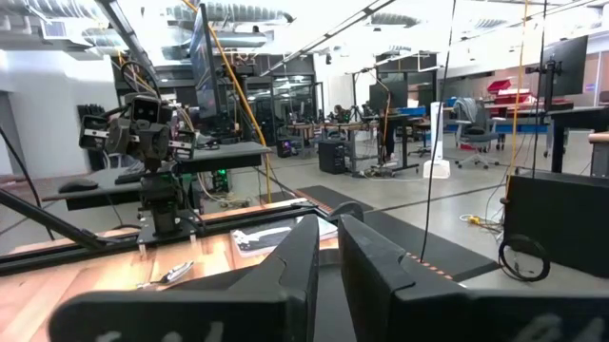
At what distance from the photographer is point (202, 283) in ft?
1.671

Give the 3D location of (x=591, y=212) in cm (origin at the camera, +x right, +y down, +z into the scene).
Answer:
(186.0, 25.3, 195.7)

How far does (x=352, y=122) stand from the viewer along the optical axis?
5811 millimetres

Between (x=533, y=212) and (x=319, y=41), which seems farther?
(x=319, y=41)

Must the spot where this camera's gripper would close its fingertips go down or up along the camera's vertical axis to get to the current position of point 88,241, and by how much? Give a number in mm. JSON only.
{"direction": "down", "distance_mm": 136}

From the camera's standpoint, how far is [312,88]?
6.001m

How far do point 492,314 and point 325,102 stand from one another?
20.494ft

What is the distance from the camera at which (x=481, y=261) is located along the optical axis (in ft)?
7.605

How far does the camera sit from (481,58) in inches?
217.70

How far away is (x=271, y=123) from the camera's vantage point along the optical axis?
6.228 meters

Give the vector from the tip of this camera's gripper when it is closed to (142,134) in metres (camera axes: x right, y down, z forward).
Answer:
(-0.294, -0.087, 0.432)

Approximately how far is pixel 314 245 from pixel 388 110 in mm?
5525

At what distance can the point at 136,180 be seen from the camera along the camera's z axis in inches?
47.31

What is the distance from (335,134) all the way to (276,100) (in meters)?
1.349

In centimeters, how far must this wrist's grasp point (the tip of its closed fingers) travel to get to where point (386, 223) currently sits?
328.0

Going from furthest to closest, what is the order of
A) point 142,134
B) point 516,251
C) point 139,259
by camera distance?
point 516,251 → point 139,259 → point 142,134

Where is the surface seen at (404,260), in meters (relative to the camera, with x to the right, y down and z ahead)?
(0.024, 0.021, 0.072)

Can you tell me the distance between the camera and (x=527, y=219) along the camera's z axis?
7.331 feet

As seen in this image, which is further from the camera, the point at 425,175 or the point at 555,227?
the point at 425,175

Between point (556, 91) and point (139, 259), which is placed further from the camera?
point (556, 91)

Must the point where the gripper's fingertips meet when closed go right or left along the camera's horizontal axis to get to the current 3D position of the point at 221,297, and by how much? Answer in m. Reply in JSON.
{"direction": "left", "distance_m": 0.020}

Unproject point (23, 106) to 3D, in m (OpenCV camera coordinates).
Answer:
(-4.588, -1.090, 5.001)

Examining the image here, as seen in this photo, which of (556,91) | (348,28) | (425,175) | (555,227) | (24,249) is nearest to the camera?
(24,249)

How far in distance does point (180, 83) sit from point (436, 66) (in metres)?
4.589

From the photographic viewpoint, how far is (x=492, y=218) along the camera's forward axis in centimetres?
310.8

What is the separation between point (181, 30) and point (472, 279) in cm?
546.0

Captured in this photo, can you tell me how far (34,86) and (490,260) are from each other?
22.159 ft
